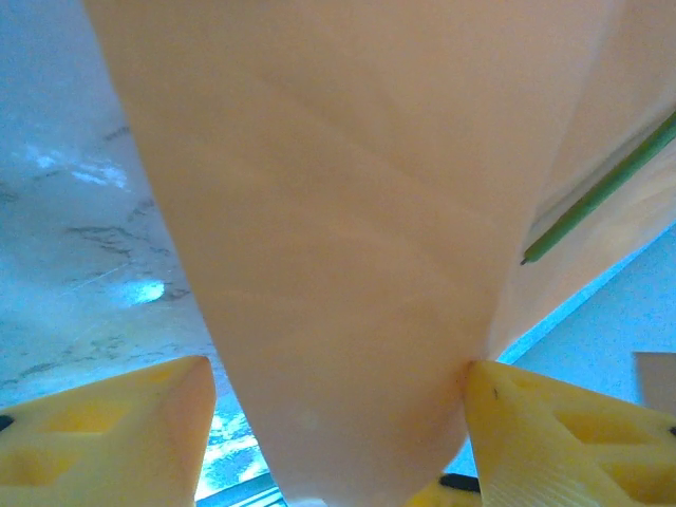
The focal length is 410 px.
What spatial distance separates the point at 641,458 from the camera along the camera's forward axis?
0.06m

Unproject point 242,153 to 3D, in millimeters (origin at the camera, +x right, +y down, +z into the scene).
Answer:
(-15, -16, 68)

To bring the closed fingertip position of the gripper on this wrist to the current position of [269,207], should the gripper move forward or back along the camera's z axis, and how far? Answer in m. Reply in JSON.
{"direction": "back", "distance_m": 0.018}

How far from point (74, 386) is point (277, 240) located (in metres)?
0.06

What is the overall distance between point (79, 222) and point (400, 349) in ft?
0.27

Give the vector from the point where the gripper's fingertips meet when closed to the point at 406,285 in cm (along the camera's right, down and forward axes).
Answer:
(1.7, -2.1, 1.4)

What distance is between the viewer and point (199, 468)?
0.09 metres

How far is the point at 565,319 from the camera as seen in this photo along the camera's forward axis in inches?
23.70

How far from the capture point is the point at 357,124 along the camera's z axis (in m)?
0.07

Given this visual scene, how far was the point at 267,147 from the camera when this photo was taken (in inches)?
2.71

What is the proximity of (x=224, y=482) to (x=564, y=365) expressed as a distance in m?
0.55

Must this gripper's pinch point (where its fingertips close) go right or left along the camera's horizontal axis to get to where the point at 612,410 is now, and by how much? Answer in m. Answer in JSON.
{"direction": "right", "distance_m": 0.046}

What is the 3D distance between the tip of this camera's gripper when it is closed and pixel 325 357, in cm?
1.2

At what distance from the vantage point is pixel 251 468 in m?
0.21

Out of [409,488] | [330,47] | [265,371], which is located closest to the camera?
[330,47]

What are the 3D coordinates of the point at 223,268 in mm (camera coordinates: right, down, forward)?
(-23, 3, 83)

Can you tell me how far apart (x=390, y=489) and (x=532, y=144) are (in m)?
0.12

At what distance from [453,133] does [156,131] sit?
0.06 meters

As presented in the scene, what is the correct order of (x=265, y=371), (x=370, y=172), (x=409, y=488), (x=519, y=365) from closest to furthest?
(x=370, y=172)
(x=265, y=371)
(x=409, y=488)
(x=519, y=365)

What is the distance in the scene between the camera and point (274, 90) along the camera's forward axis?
6.3 cm

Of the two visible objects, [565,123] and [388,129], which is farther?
[565,123]

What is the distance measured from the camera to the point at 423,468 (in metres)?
0.13

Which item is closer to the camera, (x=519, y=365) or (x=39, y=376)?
(x=39, y=376)

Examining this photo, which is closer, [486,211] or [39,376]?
[39,376]

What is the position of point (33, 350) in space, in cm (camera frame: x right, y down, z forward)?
(-5.7, 1.8, 7.7)

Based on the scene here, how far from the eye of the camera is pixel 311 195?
0.08m

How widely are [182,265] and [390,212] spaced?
0.05 metres
